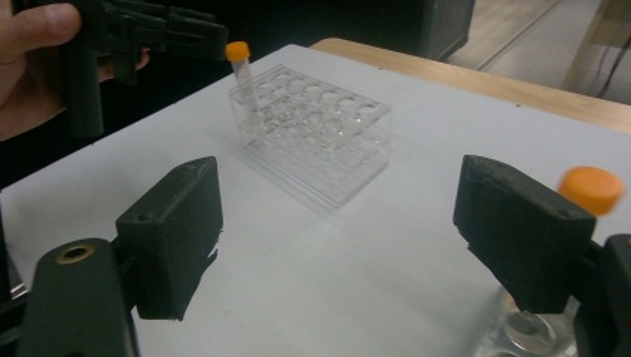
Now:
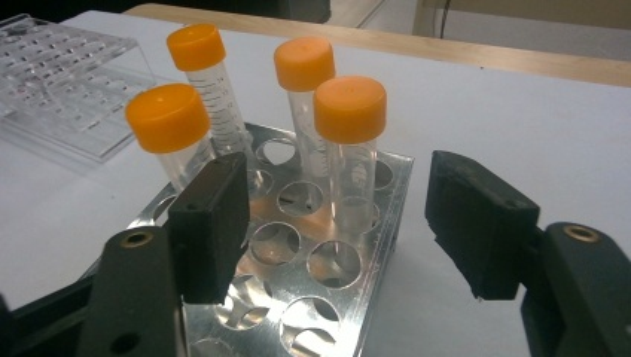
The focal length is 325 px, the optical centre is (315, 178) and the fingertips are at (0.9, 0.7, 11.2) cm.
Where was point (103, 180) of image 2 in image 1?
[342, 227]
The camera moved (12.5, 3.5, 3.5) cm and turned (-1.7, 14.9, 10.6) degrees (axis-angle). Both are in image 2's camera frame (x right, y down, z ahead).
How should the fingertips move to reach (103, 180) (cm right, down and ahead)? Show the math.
In image 1: (342, 227)
Lens distortion: small
Without the rotation = (342, 227) rotated by (1.7, -14.9, -10.6) degrees = (265, 220)
Disparity in x = 265 - 103 = 162 px
Pixels from centre = 265 - 315 = -50 px
Depth = (focal length * move right - pixels from centre * move ahead) / disparity = (325 * 12.5 - (-50) * 3.5) / 162 = (4062.5 - (-175)) / 162 = 4237.5 / 162 = 26.2 cm
Right of the camera ~ -17.3 cm
Down from the camera ~ 0.2 cm
From the fingertips = (right, down, depth) - fingertips = (-17.3, 0.2, 26.2) - (0.9, 0.7, 11.2) = (-18.2, -0.5, 15.0) cm
Between the fingers? no
